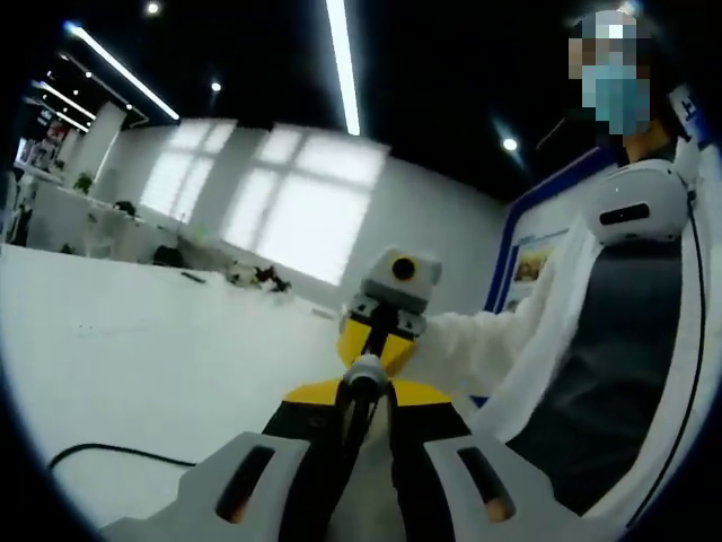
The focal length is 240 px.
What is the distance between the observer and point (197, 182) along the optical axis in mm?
2642

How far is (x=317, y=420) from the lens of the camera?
0.222ft

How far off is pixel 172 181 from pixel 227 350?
12.112 ft

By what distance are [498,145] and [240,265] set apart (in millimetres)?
2803

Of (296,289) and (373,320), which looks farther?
(296,289)

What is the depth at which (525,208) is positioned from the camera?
2.11 m

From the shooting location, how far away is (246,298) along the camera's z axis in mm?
1302

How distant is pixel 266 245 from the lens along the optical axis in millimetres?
2637

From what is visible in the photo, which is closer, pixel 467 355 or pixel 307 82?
pixel 467 355

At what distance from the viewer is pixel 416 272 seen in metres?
0.26

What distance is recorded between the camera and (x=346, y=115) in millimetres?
1973

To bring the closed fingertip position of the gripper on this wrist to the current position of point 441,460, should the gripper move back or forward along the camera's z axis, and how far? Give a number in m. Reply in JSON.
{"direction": "back", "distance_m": 0.068}

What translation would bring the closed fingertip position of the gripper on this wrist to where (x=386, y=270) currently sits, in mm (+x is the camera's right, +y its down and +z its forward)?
(21, -62, 142)

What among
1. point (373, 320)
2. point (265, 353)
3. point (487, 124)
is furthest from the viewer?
point (487, 124)

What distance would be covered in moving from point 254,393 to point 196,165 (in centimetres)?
364.0

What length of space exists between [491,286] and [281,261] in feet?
8.02

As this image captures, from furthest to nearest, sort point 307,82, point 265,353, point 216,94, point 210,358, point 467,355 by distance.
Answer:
1. point 216,94
2. point 307,82
3. point 265,353
4. point 210,358
5. point 467,355

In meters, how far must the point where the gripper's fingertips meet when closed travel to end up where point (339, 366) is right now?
0.81

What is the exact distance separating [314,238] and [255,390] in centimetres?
227.7

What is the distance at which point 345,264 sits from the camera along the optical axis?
103.41 inches

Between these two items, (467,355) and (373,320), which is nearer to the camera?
(373,320)

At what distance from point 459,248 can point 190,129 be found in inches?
179.55

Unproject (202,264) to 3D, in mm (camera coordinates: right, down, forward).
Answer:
(-1897, -104, 2358)

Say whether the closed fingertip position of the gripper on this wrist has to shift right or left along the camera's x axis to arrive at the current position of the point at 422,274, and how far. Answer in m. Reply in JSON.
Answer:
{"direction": "right", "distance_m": 0.061}

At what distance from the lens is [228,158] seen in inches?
104.60

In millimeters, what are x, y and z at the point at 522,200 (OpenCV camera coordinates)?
(1737, -799, 2108)

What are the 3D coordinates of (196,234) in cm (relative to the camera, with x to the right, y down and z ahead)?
(-217.8, -51.3, 254.7)
